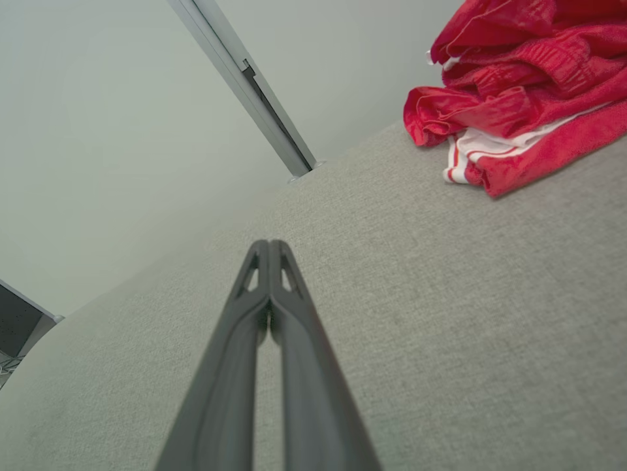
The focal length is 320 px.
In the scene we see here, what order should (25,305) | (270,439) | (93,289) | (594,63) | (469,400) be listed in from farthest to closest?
1. (25,305)
2. (93,289)
3. (594,63)
4. (270,439)
5. (469,400)

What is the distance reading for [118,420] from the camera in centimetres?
25.3

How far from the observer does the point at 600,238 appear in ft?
0.57

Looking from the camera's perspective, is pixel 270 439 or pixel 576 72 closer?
pixel 270 439

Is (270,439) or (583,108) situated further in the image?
(583,108)

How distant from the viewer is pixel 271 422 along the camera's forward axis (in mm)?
188

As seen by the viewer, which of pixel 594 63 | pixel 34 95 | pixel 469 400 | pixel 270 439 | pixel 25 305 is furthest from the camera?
pixel 25 305

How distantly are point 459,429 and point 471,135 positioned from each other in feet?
0.70

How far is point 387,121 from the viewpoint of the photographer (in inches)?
26.47

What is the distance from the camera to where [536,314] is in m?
0.16

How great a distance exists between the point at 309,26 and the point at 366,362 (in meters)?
0.58

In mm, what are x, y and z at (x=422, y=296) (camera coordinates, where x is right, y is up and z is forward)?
(64, -36, 199)

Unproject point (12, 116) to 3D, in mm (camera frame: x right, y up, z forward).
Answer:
(-656, 261, 601)

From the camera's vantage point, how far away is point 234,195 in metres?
0.76

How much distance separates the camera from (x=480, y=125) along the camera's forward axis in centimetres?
24.8

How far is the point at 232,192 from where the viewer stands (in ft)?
2.46

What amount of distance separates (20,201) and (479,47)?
1000 mm

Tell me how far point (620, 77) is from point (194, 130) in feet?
2.11

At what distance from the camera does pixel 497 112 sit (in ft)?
0.75

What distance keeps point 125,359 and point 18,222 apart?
764mm

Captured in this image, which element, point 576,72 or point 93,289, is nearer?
point 576,72

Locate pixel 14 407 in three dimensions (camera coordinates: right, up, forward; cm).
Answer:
(-41.9, -24.4, 38.7)

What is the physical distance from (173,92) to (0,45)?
1.136 ft
